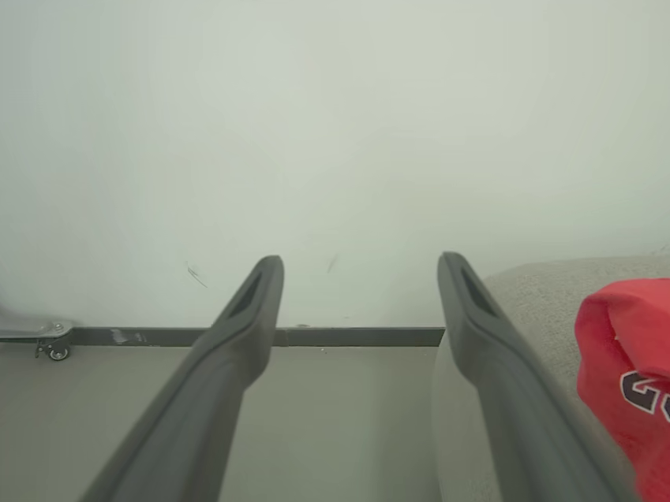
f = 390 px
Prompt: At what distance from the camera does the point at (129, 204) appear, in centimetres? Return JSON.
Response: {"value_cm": 71}

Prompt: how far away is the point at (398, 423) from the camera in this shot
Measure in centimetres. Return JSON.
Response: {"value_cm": 65}

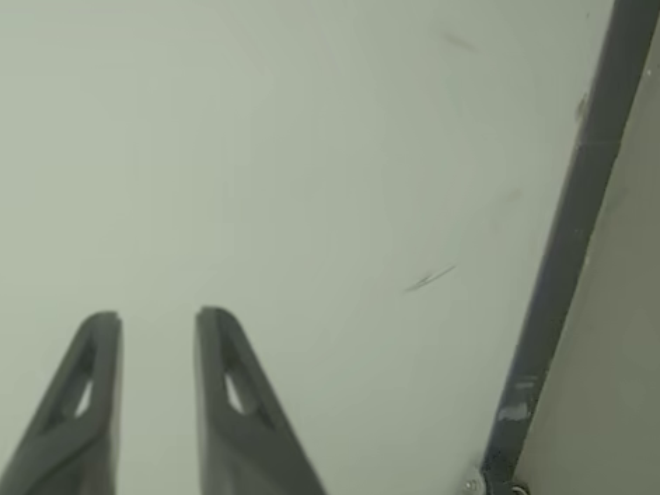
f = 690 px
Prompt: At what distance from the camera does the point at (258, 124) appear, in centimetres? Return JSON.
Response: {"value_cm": 74}

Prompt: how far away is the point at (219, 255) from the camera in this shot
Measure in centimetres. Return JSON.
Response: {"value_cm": 79}

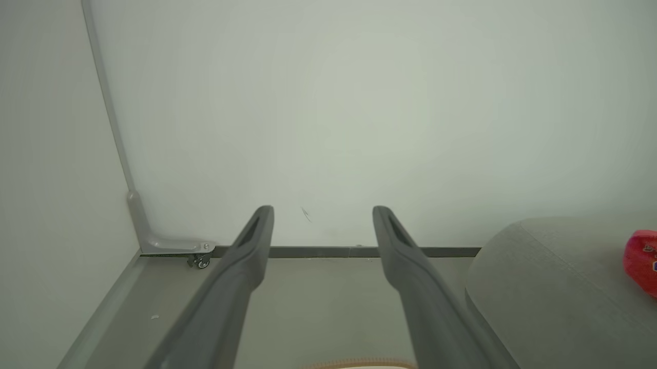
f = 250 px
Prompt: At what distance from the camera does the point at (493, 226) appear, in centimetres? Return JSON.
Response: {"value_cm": 91}

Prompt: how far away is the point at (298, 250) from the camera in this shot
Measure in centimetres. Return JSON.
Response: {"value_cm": 86}

